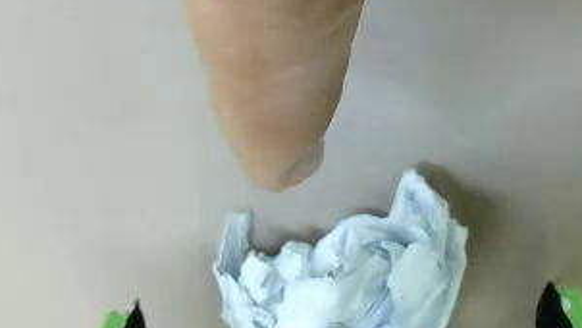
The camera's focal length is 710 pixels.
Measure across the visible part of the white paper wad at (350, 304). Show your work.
Actual span ≈ 5.3 cm
Endpoints: (223, 312), (457, 298)
Span in the image = √((457 − 223)² + (312 − 298)²) = 234 px
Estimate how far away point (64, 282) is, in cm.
18.3
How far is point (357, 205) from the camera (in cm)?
15.8
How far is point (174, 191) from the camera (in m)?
0.170
